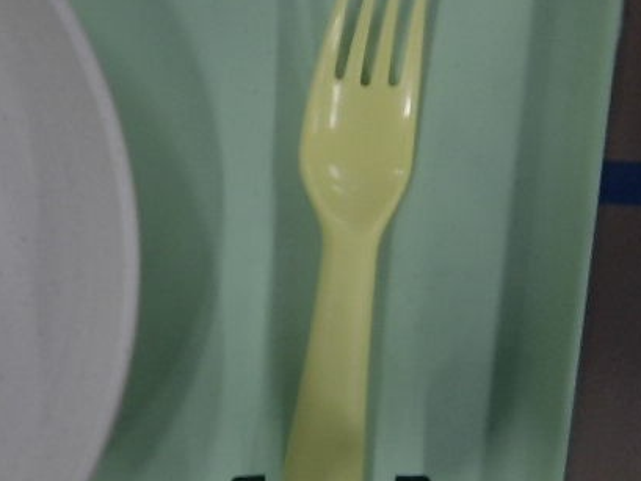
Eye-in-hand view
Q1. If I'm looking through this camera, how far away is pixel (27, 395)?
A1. 16.5 cm

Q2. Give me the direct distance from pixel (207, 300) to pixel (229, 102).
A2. 4.6 cm

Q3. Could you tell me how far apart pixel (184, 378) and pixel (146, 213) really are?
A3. 4.0 cm

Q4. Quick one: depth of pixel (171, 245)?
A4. 16.8 cm

